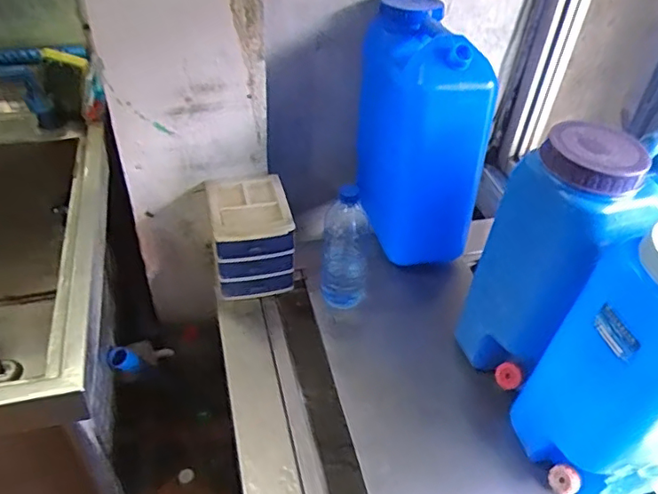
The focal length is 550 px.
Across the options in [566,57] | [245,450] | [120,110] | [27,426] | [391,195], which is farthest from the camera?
[566,57]

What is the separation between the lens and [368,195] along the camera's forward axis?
3.460ft

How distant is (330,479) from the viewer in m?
0.850

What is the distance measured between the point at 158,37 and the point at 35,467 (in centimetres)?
62.5

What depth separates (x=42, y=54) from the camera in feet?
3.296

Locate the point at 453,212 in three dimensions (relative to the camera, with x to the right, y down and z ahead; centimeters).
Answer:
(23.7, -6.5, 104.9)

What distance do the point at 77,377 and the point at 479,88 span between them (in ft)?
2.382

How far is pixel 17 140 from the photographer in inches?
41.31

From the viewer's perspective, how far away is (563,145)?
0.661 m

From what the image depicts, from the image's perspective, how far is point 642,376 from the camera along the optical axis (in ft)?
1.922

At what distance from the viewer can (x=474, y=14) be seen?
1.190m

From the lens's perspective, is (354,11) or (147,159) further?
(354,11)

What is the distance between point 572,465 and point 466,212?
477 mm

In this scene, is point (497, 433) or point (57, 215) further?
point (57, 215)

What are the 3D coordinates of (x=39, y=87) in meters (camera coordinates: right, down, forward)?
(-0.506, -0.279, 0.988)

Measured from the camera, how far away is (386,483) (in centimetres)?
79.7

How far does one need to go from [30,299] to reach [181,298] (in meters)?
0.343

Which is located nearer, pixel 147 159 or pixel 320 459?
pixel 320 459

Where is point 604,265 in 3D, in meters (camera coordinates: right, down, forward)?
(0.314, 0.021, 0.623)

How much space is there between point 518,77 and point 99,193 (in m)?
0.949

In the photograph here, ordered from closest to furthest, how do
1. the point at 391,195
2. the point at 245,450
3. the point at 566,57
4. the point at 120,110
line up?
the point at 245,450 < the point at 120,110 < the point at 391,195 < the point at 566,57

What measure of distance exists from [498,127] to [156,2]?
36.44 inches

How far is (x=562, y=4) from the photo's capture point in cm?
112.9
